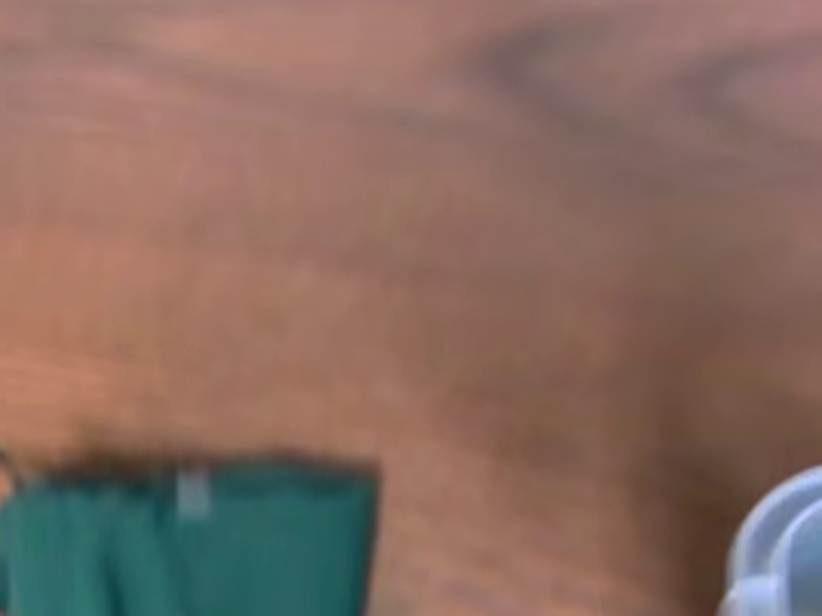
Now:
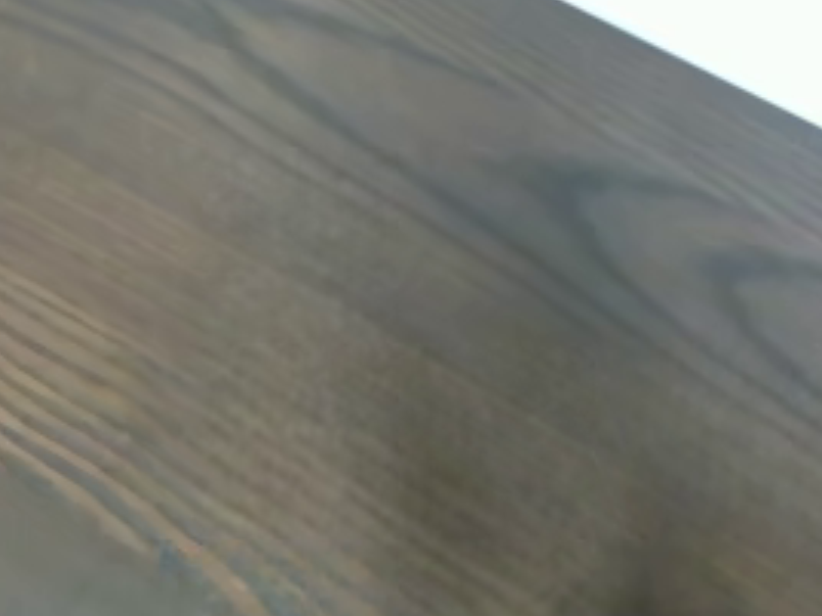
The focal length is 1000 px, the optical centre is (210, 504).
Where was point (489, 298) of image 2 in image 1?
[461, 201]
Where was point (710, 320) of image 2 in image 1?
[703, 133]
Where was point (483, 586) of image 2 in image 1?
[548, 494]
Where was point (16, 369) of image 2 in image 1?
[26, 442]
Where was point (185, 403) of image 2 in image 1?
[192, 416]
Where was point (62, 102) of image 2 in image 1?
out of view
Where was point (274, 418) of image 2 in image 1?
[283, 400]
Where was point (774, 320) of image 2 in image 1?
[775, 106]
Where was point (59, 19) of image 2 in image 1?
out of view
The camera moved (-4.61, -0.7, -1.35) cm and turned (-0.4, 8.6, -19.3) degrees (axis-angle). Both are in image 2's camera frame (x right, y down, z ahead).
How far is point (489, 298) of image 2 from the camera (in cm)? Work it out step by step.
In image 1: (461, 201)
Lens distortion: small
Corrected for the turn = (461, 201) rotated by (0.4, -8.6, 19.3) degrees = (393, 276)
Parallax in x = 393 - 489 = -96 px
Pixels from centre = 393 - 210 = 183 px
Depth = (focal length * move right - pixels from centre * move ahead) / parallax = (1000 * (-4.61) - 183 * (-1.35)) / (-96) = (-4610 - (-247.05)) / (-96) = -4362.95 / (-96) = 45.4 cm
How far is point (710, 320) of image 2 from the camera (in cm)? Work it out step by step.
In image 1: (703, 133)
Lens distortion: small
Corrected for the turn = (703, 133) rotated by (0.4, -8.6, 19.3) degrees = (619, 298)
Parallax in x = 619 - 710 = -91 px
Pixels from centre = 619 - 210 = 409 px
Depth = (focal length * move right - pixels from centre * move ahead) / parallax = (1000 * (-4.61) - 409 * (-1.35)) / (-91) = (-4610 - (-552.15)) / (-91) = -4057.85 / (-91) = 44.6 cm
